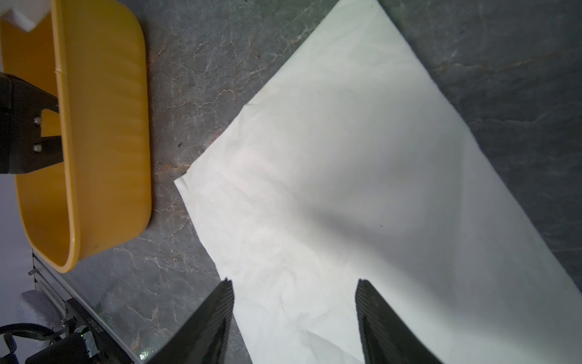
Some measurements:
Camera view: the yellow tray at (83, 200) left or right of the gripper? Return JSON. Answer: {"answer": "left"}
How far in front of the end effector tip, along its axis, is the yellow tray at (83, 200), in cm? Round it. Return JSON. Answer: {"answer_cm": 7}
